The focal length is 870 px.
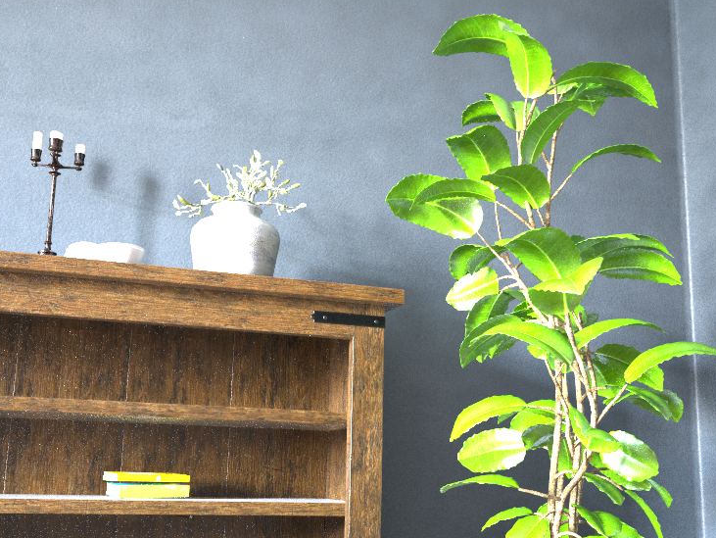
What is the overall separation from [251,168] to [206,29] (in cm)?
57

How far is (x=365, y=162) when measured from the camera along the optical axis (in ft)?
9.43

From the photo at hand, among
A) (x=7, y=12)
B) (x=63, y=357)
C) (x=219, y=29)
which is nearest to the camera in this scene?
(x=63, y=357)

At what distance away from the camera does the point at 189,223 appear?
263 centimetres

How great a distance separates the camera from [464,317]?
2.87 meters

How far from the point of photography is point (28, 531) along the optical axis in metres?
2.26

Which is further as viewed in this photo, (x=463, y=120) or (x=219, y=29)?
(x=219, y=29)

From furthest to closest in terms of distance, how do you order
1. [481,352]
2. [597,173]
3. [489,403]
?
[597,173], [481,352], [489,403]

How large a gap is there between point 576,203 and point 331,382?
1157mm

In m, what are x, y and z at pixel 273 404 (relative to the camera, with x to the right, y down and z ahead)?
(-0.25, 0.40, 2.55)

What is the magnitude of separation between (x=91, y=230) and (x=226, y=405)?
0.64 meters

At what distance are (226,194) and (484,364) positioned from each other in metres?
1.00

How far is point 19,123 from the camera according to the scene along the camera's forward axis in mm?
2524

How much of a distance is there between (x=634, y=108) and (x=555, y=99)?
44.0 inches

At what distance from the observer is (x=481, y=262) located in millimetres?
2372

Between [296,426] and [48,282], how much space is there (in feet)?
2.55

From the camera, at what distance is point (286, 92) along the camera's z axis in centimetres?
283

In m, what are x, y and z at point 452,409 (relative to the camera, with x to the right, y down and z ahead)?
(0.30, 0.45, 2.79)

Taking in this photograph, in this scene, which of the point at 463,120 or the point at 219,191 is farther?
the point at 219,191

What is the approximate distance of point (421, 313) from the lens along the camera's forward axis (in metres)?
2.82

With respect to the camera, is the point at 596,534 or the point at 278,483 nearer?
the point at 596,534

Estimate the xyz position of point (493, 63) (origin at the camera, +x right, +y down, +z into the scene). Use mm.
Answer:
(481, -731, 3126)

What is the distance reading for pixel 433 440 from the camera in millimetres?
2745
